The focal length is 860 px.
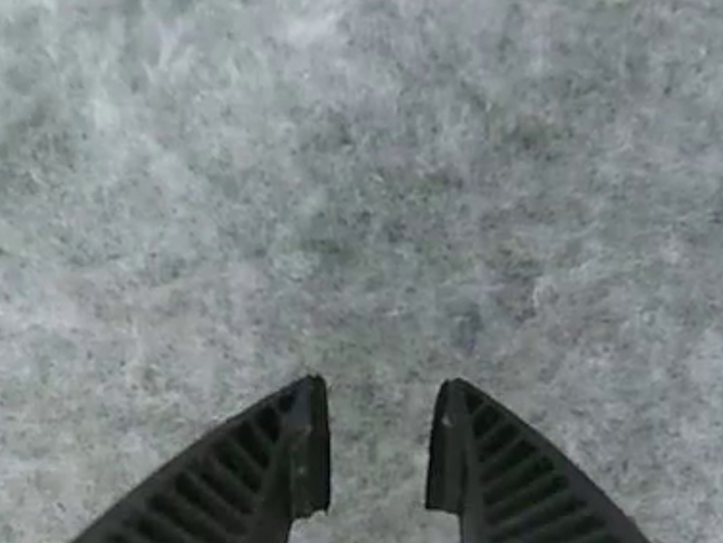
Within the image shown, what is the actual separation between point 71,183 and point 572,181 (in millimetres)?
78

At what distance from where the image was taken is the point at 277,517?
109 millimetres

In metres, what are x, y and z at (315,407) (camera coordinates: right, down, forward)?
(-0.006, 0.019, 0.123)

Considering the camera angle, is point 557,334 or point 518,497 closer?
point 518,497

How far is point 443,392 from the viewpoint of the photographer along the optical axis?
13.1 cm

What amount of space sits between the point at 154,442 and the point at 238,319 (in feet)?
0.079

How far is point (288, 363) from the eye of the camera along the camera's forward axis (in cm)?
13.9

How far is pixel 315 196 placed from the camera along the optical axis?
5.36 inches

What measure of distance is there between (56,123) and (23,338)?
3.4cm

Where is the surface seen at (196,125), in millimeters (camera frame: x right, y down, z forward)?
(-25, -22, 134)

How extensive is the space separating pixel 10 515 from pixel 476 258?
0.085 metres

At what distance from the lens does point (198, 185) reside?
0.444 feet

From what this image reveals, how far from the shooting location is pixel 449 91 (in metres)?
0.135

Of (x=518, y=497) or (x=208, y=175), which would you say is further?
(x=208, y=175)

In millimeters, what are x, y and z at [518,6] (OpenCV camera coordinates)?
(24, -41, 134)

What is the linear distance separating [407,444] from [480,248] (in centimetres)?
3.4

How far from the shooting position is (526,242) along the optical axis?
13.8 centimetres

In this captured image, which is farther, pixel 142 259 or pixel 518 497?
pixel 142 259

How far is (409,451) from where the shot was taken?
14.1 centimetres

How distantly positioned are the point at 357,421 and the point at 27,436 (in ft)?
0.171

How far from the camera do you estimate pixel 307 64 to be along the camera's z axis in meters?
0.134
